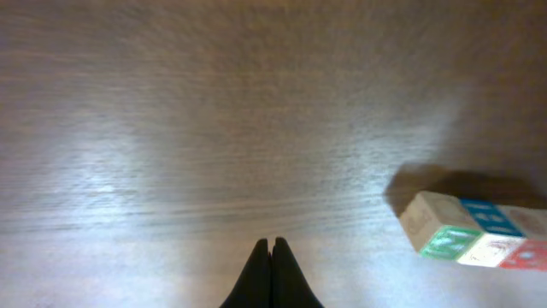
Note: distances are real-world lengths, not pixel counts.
Prompt: How distant is point <141, 80> from point <40, 72>? A rough figure will do. Spell it out.
Response: two inches

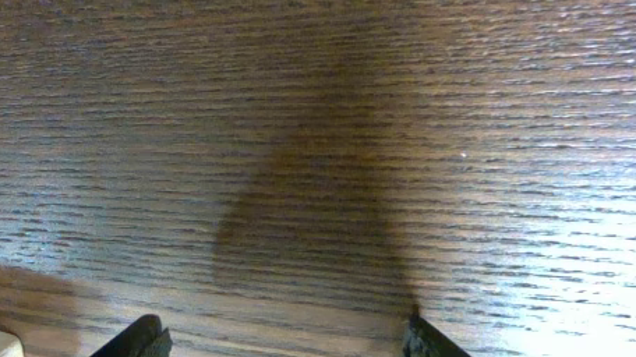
Prompt: How distant is point <108, 264> from point <421, 253>? A rough figure will do. Spell it out.
Response: three inches

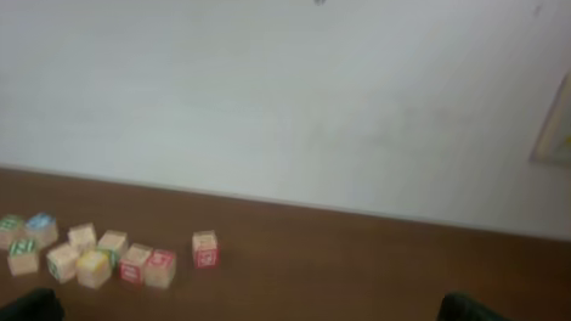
Prompt: How distant is point <413, 200> from point <41, 27>? A rough figure will do. Spell it out.
Response: twenty-six inches

